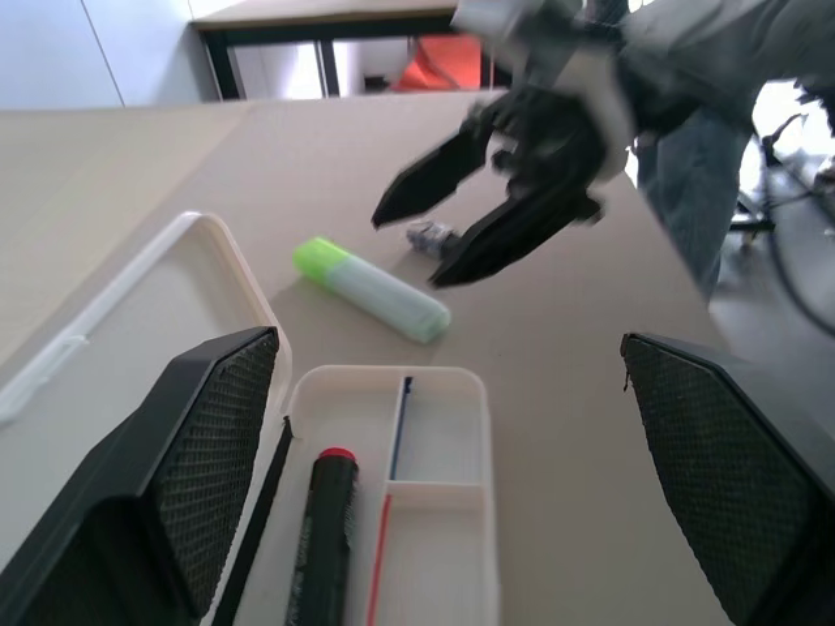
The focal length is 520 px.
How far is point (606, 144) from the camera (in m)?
0.213
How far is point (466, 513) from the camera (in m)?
0.184
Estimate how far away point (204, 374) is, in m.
0.073
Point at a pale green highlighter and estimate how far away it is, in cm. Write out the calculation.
Pixel: (371, 287)
Endpoints: (360, 309), (381, 270)
Size in the image = sqrt((381 - 360)^2 + (309 - 270)^2) = 44 px
Physical size ≈ 2.5 cm
Depth = focal length * physical size / size in the image = 520 * 2.5 / 44 = 29.5 cm
